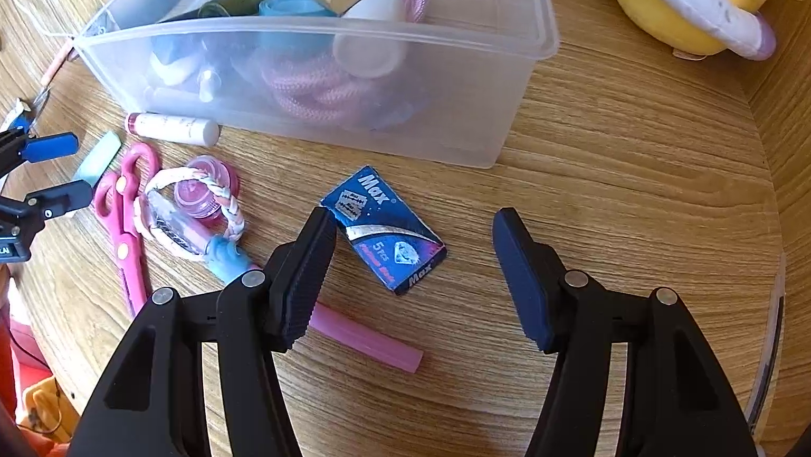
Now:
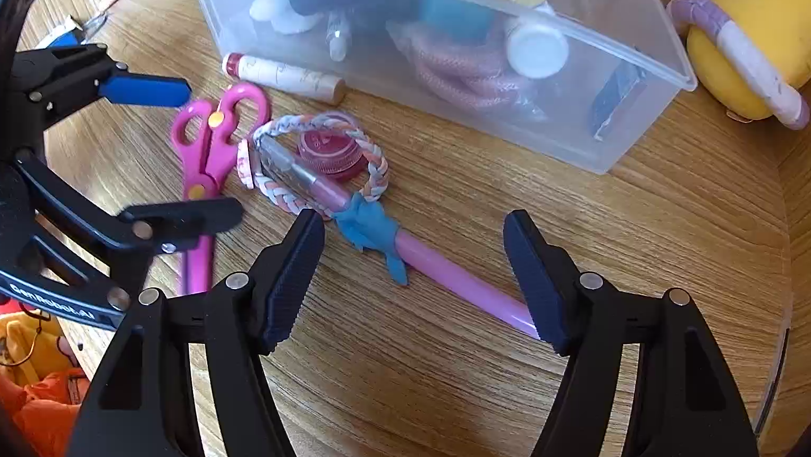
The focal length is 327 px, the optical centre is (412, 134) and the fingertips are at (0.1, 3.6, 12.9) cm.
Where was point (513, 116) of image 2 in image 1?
[369, 123]
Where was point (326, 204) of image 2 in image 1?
[196, 247]
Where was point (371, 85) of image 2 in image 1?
[241, 118]
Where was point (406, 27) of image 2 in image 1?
[249, 60]
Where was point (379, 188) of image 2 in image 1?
[238, 226]
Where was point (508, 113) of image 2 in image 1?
[363, 120]
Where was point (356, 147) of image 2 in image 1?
[211, 192]
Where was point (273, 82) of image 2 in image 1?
[161, 135]
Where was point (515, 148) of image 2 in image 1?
[379, 157]
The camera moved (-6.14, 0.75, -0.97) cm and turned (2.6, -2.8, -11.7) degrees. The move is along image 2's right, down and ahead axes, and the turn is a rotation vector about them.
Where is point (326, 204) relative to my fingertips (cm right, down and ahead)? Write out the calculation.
In image 1: (196, 247)
Lens distortion: too large to triangulate
Estimated depth: about 12.5 cm
Right of the camera: about -3.4 cm
Down from the camera: about 2.8 cm
Offset = (right, down, depth) - fingertips = (-3.4, 2.8, 12.5) - (0.1, 3.6, 12.9) = (-3.5, -0.8, -0.4) cm
Between the fingers? maybe
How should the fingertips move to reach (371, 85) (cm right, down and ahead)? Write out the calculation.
In image 1: (241, 118)
Lens distortion: too large to triangulate
Estimated depth: about 16.8 cm
Right of the camera = (x - centre x) * depth / focal length = (371 - 412) * 16.8 / 327 = -2.1 cm
Down from the camera = (y - centre y) * depth / focal length = (85 - 134) * 16.8 / 327 = -2.5 cm
Offset = (right, down, depth) - fingertips = (-2.1, -2.5, 16.8) - (0.1, 3.6, 12.9) = (-2.2, -6.1, 3.9) cm
Between the fingers? no
